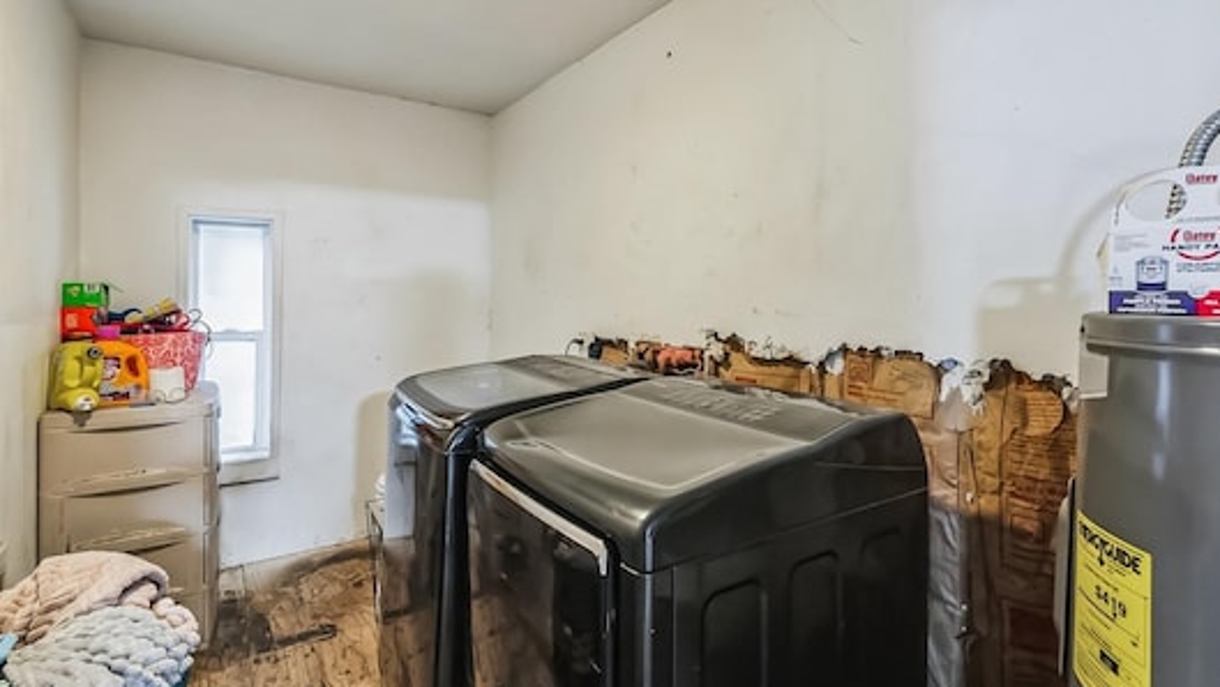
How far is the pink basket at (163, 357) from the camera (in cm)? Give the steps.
Endpoints: (119, 337), (206, 337)
True span ≈ 34.6 cm
Apparent span = 206 - 119 = 87 px
Focal length ≈ 610 px
Distance = focal length * true span / apparent span = 610 * 34.6 / 87 = 242.6 cm
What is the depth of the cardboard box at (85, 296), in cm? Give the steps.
Endpoints: (60, 293), (110, 295)
True span ≈ 19.0 cm
Apparent span = sqrt((110 - 60)^2 + (295 - 293)^2) = 50 px
Distance = focal length * true span / apparent span = 610 * 19.0 / 50 = 231.8 cm
